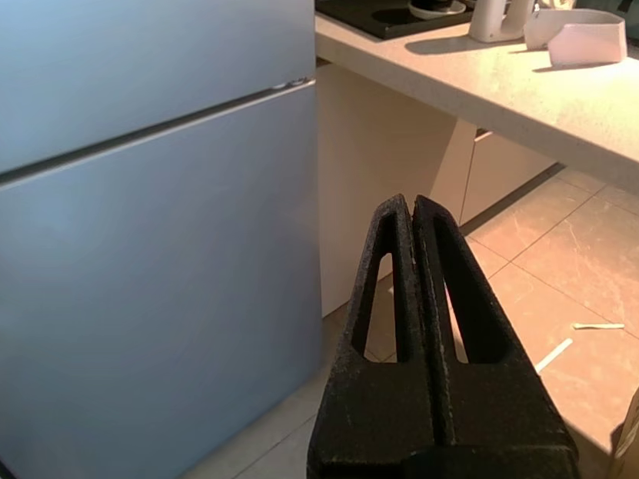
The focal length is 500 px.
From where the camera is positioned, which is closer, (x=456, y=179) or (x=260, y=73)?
(x=260, y=73)

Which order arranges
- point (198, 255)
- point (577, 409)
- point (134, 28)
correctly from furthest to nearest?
1. point (577, 409)
2. point (198, 255)
3. point (134, 28)

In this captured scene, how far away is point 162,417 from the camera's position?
92.2 cm

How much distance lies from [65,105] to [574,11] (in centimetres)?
68.4

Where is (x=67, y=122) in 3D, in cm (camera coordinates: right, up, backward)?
(-27.6, 12.9, -56.9)

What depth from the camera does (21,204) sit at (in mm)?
583

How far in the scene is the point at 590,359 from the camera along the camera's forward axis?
3.969ft

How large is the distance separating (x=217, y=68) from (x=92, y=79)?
0.15 metres

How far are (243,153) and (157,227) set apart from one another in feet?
0.52

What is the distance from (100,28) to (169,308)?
0.42 m

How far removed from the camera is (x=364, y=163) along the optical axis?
1.03 meters

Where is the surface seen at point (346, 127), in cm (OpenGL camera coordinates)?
(5.1, 21.5, -93.6)

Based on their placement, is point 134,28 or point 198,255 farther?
point 198,255

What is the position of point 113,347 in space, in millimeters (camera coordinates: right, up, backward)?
(-303, -158, -770)

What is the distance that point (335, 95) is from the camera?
0.88 meters

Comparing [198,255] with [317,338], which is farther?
[317,338]

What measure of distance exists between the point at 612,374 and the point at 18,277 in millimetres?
1248

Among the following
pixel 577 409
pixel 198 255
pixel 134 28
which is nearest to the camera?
pixel 134 28

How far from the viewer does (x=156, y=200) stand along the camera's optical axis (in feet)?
2.26

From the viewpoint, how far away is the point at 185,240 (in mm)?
753

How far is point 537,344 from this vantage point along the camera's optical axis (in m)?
1.25

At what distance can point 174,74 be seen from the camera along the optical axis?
2.014ft

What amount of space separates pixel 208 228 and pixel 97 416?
0.35 metres
